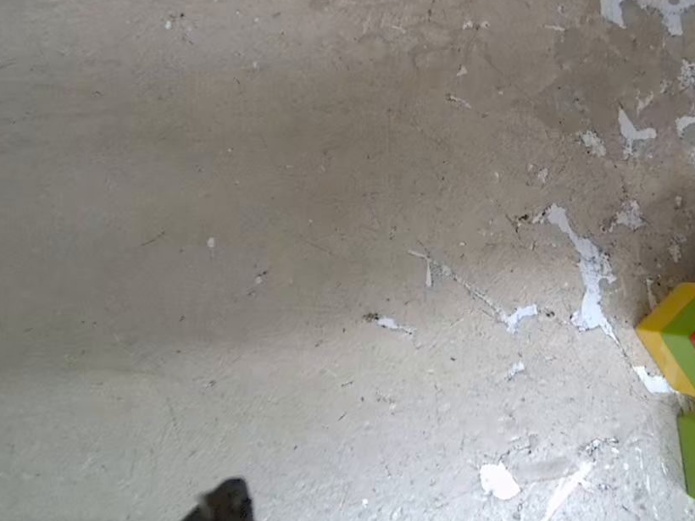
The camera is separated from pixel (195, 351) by 9 in.
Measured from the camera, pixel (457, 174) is 9 in away.
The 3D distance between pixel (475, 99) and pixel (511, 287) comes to 3 in.
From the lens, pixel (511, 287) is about 9 in away.
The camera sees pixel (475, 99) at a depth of 9 in.
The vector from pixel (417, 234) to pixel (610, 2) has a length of 5 in.
